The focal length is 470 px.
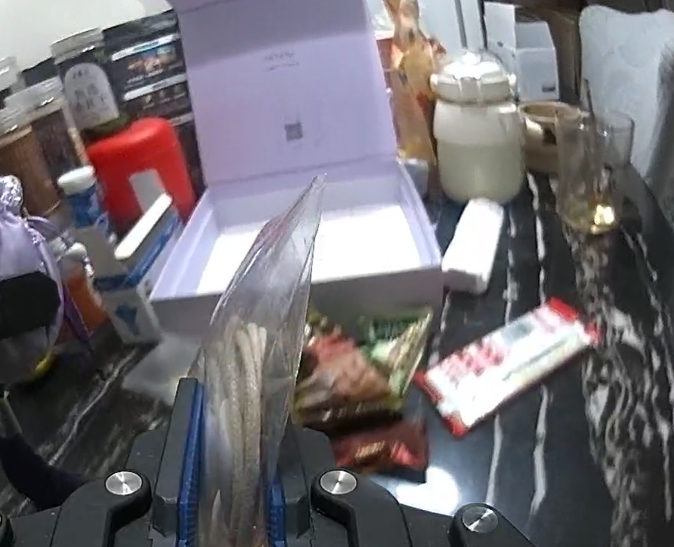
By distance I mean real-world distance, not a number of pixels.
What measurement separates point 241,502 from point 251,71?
493 millimetres

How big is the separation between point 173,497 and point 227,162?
0.479m

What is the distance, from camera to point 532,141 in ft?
1.737

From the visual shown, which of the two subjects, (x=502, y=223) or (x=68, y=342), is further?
(x=502, y=223)

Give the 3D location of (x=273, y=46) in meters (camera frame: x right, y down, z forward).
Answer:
(-0.062, -0.258, 0.482)

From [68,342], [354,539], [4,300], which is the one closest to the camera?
[354,539]

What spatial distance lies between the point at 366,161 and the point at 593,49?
64.2 cm

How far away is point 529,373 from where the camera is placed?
11.32 inches

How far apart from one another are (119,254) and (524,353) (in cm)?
31.1

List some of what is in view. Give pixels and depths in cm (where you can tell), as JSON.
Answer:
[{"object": "red-white wrapper", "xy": [512, 357], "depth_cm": 30.1}, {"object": "white jar", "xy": [478, 138], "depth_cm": 44.2}, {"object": "box", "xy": [324, 253]}]

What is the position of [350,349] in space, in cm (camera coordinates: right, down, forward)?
(0.9, 4.5, 27.9)

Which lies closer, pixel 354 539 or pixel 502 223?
pixel 354 539

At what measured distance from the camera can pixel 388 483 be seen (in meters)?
0.247

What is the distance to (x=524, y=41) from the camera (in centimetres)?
76.3

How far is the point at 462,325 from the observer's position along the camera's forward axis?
0.352 m

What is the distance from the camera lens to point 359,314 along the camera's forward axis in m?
0.340

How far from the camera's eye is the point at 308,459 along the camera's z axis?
0.297 ft

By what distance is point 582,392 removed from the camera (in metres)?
0.277
